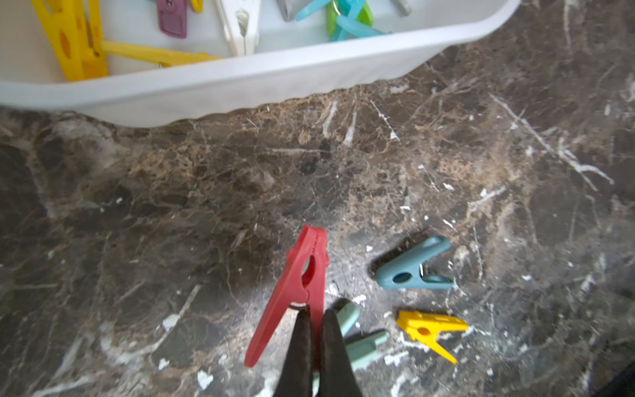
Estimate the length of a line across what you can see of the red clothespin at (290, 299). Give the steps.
Physical size ≈ 2.2 cm
Opposite edges: (272, 292), (323, 313)
Size in pixels = √((323 - 272)² + (313 - 292)²) = 55 px
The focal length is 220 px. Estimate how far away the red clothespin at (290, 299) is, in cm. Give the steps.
Distance = focal length · physical size / size in pixels = 220 · 2.2 / 55 = 8.8 cm
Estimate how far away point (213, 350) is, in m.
0.134
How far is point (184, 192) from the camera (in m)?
0.129
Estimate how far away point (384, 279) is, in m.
0.149
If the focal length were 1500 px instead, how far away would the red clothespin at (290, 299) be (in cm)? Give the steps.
Distance = focal length · physical size / size in pixels = 1500 · 2.2 / 55 = 60.0 cm
